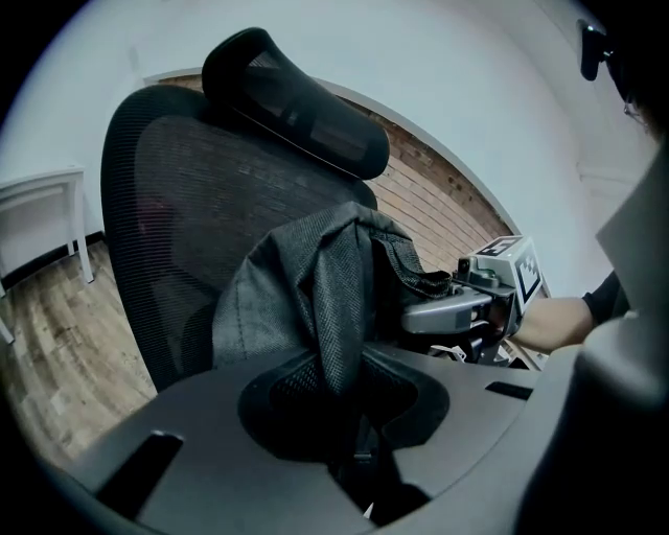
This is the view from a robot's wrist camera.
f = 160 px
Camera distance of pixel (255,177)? 8.1 inches
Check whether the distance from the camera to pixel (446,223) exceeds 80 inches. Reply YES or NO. NO
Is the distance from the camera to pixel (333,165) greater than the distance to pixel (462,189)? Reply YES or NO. NO
